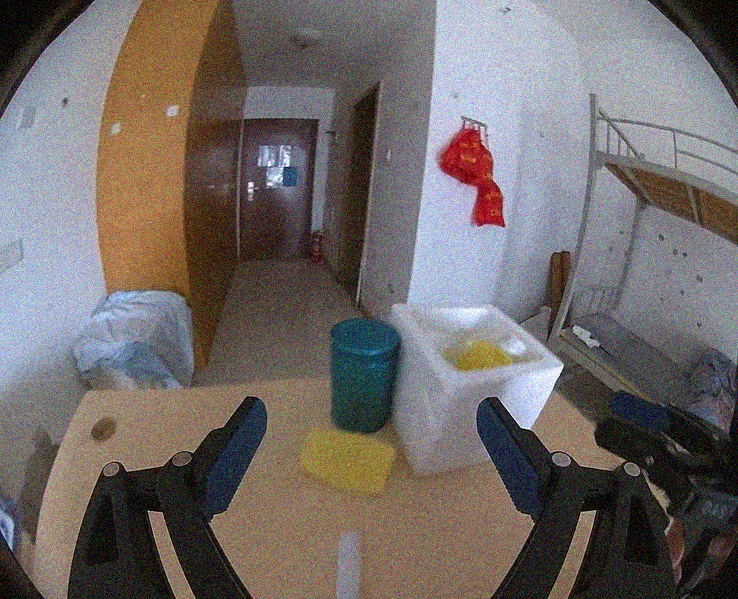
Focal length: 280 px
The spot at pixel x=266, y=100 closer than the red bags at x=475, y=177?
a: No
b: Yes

a

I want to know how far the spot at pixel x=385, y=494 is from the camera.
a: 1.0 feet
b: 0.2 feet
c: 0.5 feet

a

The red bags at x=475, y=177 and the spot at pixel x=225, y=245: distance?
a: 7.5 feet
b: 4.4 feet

a

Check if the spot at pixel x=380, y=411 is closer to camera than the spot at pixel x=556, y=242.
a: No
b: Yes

b

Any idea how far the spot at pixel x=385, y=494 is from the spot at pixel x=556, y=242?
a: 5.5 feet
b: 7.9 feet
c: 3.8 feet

b

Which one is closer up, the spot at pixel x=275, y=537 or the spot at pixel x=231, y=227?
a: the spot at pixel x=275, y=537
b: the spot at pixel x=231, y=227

a

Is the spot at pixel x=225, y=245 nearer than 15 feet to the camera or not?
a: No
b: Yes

b

